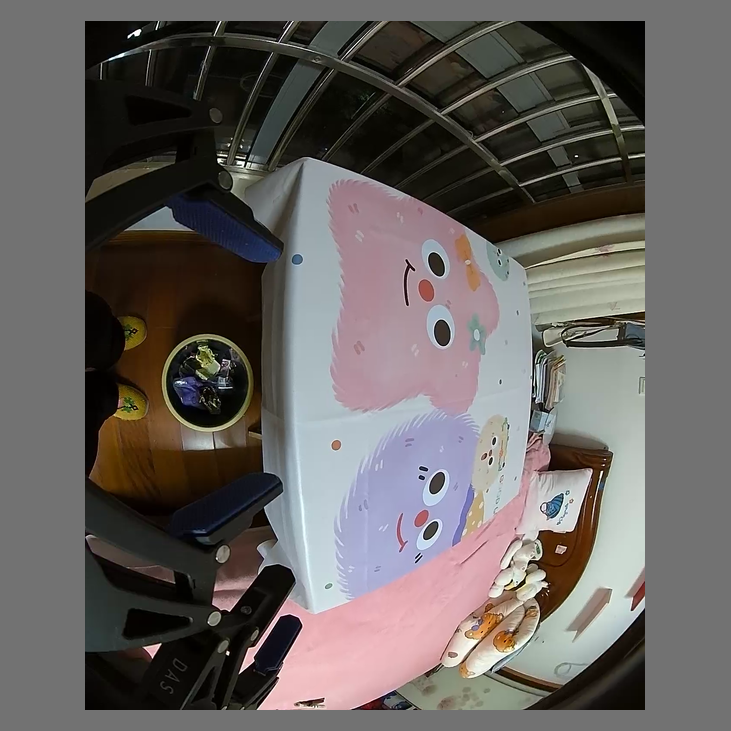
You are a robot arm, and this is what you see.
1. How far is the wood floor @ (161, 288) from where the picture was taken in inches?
27.4
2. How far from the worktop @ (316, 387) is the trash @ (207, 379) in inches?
21.9
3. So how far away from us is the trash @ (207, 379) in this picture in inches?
27.1
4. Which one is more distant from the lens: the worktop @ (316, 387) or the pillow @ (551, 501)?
pillow
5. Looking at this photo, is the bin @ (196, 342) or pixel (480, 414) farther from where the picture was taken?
bin @ (196, 342)
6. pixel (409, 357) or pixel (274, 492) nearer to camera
pixel (274, 492)
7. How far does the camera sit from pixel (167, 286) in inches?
27.8
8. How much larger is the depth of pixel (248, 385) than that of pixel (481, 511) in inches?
6.3
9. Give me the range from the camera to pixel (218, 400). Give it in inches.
26.4
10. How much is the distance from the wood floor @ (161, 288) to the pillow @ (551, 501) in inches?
73.7
